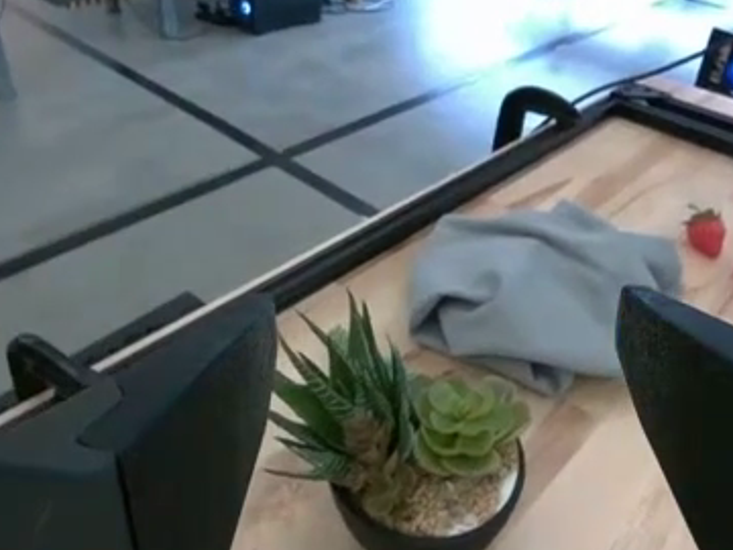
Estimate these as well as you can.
Along the tool's pointing axis, how far past the tip is the potted plant located at x=408, y=430 in inches? Answer in a sentence. -> The potted plant located at x=408, y=430 is 6.6 inches ahead.
How far above or below the gripper's pointing line is the potted plant located at x=408, y=430 in the wrist camera image in inches? Tell me briefly. -> Estimate: 6.2 inches down.
